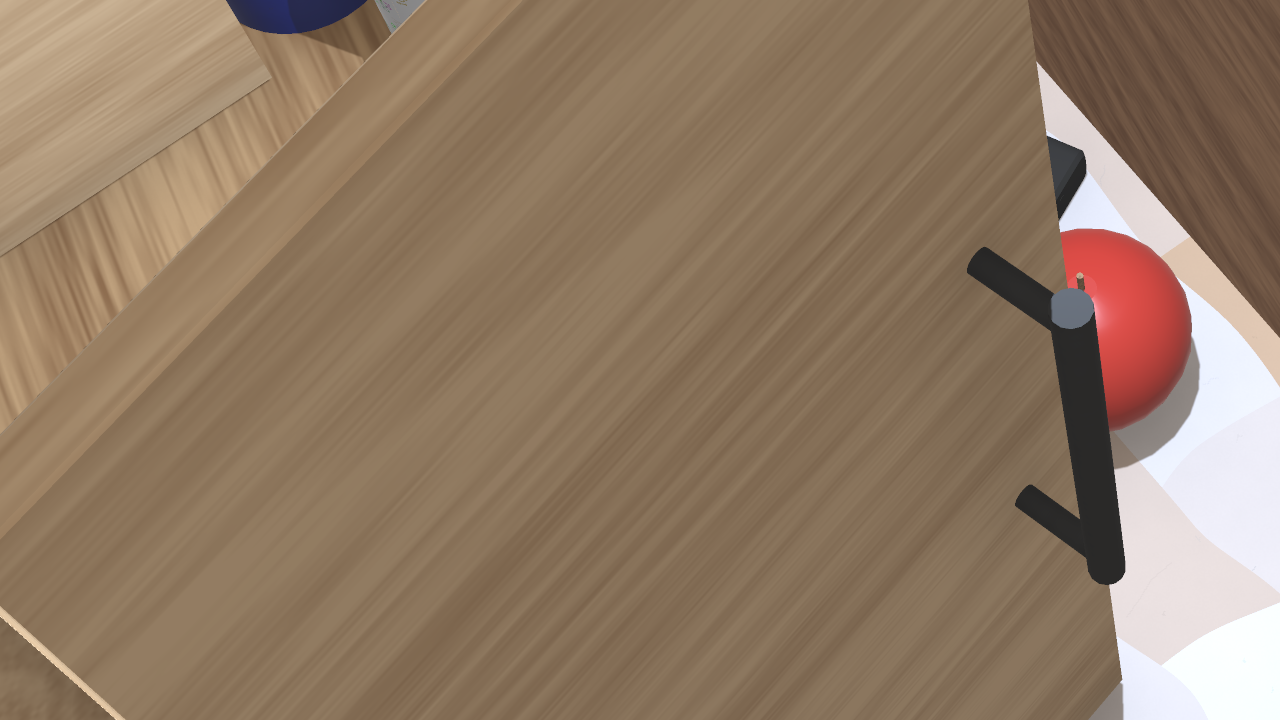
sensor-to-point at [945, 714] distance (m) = 0.90
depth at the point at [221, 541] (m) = 0.51
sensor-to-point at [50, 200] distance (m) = 1.21
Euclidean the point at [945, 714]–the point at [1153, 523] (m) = 0.20
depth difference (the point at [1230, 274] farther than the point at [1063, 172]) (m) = 0.93
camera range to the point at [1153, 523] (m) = 1.07
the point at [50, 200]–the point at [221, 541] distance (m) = 0.73
